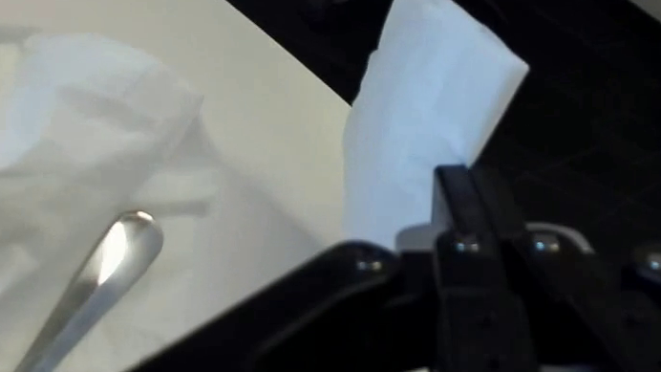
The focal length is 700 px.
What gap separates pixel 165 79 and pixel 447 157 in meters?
0.093

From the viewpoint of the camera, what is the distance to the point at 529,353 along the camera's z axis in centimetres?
9.3

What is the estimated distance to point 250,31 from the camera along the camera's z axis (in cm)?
32.4

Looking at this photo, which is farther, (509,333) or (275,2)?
(275,2)

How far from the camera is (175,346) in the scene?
0.332ft

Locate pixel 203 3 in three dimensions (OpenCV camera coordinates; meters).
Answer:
(-0.057, -0.083, 0.313)

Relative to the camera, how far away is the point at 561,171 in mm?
2075

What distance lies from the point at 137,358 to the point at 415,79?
0.128 m

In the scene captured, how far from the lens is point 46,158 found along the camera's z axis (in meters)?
0.189

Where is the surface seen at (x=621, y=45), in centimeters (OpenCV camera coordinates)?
(115.5, -55.9, 274.6)

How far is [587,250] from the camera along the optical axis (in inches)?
5.02

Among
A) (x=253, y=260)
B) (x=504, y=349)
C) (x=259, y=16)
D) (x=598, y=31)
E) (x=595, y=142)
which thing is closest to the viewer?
(x=504, y=349)

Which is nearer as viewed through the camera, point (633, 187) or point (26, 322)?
point (26, 322)

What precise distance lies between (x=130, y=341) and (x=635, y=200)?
2.314m

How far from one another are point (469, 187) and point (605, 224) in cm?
210.3

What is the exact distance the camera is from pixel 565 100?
2.278m

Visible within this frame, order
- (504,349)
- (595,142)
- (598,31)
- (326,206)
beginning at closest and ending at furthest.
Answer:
1. (504,349)
2. (326,206)
3. (595,142)
4. (598,31)

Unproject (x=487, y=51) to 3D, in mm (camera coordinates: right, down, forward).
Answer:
(38, -33, 167)

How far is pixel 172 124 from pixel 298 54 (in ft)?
4.457

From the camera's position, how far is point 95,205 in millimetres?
200

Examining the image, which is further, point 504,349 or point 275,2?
point 275,2

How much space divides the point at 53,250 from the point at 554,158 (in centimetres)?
203.1

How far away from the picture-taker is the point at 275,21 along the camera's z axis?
1540mm
